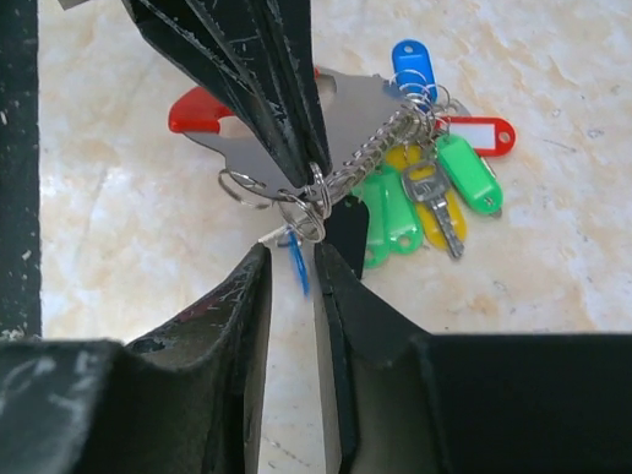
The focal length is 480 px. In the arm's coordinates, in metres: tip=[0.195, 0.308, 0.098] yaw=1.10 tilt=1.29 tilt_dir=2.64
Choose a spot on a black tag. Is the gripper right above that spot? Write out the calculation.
Black tag: at (347, 224)
Spot straight below the gripper: (278, 304)
Offset right in the picture ≈ 0.031 m
Offset up in the picture ≈ 0.035 m
Picture right, in the arm's axes = (cos(yaw), sin(yaw)) = (cos(1.10), sin(1.10)) = (0.454, 0.891)
Picture up, in the arm's axes = (-sin(yaw), cos(yaw)) = (-0.891, 0.454)
Move = offset right × picture right + offset up × picture up = 0.031 × (0.454, 0.891) + 0.035 × (-0.891, 0.454) = (-0.017, 0.044) m
Target = tip + move = (0.195, 0.308) + (-0.017, 0.044) = (0.178, 0.352) m
Length of the move = √((-0.017)² + 0.044²) = 0.047 m
Lined up (within 0.02 m)? 0.047 ≥ 0.02, so no
